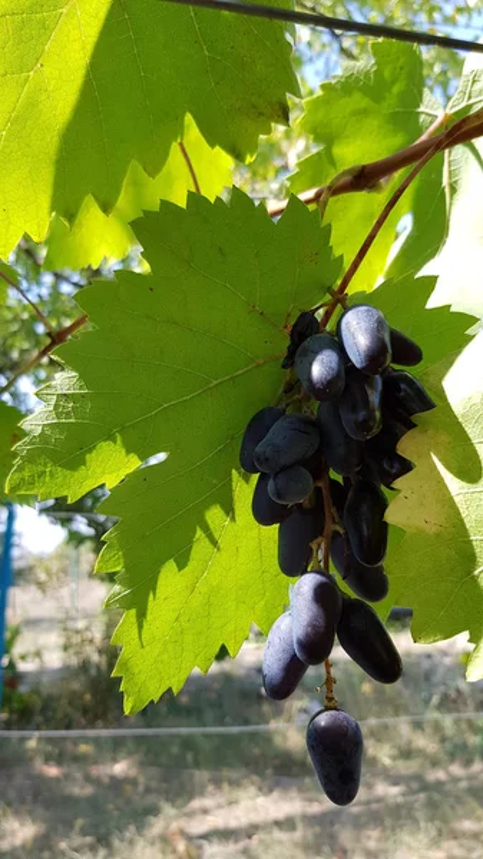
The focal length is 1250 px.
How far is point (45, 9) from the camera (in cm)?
45.1
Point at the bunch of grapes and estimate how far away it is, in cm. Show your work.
Pixel: (334, 511)
Edges: (326, 790), (347, 309)
Size in the image = √((347 − 326)² + (790 − 309)²) = 481 px
Physical size ≈ 14.6 cm
Depth = focal length × physical size / size in the image = 1250 × 14.6 / 481 = 37.9 cm
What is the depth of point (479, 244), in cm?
53.3
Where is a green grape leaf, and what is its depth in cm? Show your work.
Pixel: (182, 411)
Edges: (135, 707), (217, 201)
Size in the image = √((217 − 135)² + (707 − 201)²) = 513 px
Physical size ≈ 17.7 cm
Depth = focal length × physical size / size in the image = 1250 × 17.7 / 513 = 43.1 cm
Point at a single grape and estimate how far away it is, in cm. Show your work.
Pixel: (336, 753)
Edges: (328, 710), (344, 803)
Size in the image = √((344 − 328)² + (803 − 710)²) = 94 px
Physical size ≈ 2.8 cm
Depth = focal length × physical size / size in the image = 1250 × 2.8 / 94 = 37.2 cm
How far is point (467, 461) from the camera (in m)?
0.390
